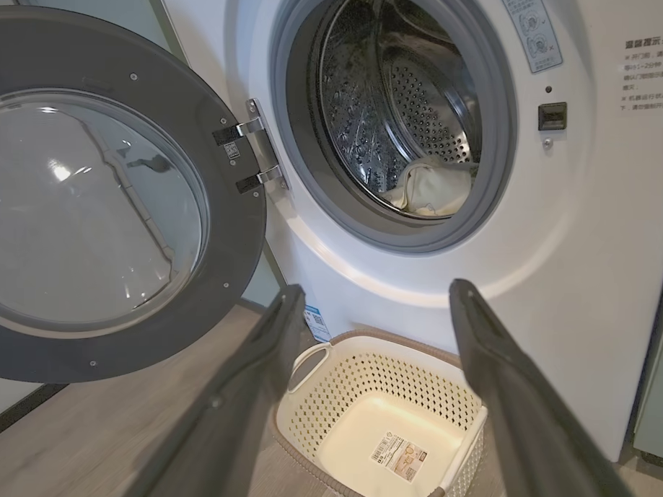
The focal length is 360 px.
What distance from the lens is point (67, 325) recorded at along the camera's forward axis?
1.594 ft

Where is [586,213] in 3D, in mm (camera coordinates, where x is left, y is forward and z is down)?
(-217, 273, -30)

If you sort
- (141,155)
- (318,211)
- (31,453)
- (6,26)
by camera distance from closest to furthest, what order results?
(6,26) < (141,155) < (318,211) < (31,453)

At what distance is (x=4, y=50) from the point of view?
0.368m

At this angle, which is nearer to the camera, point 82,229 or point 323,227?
point 82,229

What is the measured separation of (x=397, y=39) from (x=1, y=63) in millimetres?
560

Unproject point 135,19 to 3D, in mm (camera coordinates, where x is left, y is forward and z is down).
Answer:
(293, 550, -343)

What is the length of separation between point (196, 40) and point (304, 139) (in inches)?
7.68

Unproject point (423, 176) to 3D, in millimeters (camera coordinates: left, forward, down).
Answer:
(-143, 537, -112)

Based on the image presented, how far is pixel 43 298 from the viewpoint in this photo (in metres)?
0.465

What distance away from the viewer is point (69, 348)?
1.619 ft

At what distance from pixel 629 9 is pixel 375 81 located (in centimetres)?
53.8

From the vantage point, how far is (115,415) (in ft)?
2.982

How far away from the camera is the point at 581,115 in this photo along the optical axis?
0.814 ft

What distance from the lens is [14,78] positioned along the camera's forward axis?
0.380m

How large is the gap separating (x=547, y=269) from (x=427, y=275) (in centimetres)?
17.3

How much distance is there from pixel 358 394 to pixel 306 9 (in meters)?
0.606

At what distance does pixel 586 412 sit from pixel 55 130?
707mm

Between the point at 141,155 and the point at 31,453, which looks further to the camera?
the point at 31,453

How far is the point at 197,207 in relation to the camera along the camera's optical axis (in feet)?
1.688

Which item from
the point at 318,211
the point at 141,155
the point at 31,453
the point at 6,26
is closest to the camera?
the point at 6,26

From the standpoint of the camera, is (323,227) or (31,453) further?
(31,453)

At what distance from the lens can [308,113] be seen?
513mm
